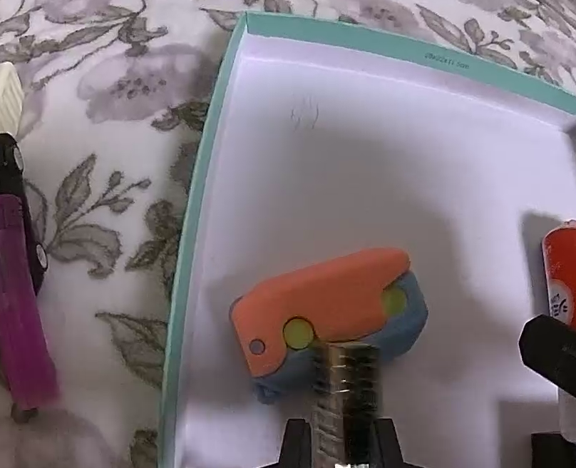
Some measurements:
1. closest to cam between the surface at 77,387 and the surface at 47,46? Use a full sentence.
Comparing the surface at 77,387 with the surface at 47,46, the nearer to the camera is the surface at 77,387.
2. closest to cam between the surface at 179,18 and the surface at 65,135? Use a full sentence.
Comparing the surface at 179,18 with the surface at 65,135, the nearer to the camera is the surface at 65,135.
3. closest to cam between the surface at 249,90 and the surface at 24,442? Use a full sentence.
Comparing the surface at 249,90 with the surface at 24,442, the nearer to the camera is the surface at 24,442.
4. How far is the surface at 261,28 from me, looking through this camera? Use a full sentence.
In this image, the depth of the surface at 261,28 is roughly 0.215 metres.
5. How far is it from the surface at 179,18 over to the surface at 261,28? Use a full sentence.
As the crow flies, the surface at 179,18 to the surface at 261,28 is 0.066 metres.
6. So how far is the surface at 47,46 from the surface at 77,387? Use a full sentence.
Taking depth into account, the surface at 47,46 and the surface at 77,387 are 0.206 metres apart.
